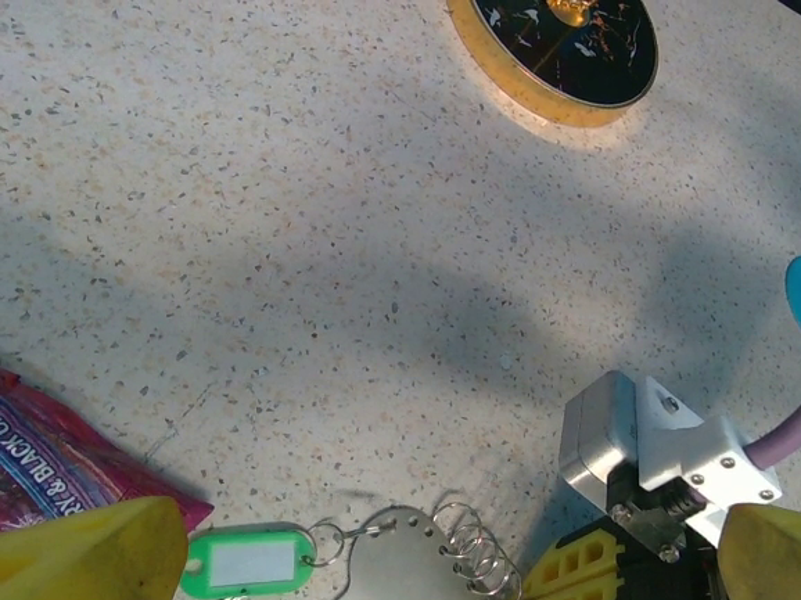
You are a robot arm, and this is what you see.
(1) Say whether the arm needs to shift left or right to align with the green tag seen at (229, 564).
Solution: Pretty sure it's left.
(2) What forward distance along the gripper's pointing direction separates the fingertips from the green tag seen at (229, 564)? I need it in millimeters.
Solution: 70 millimeters in the pointing direction.
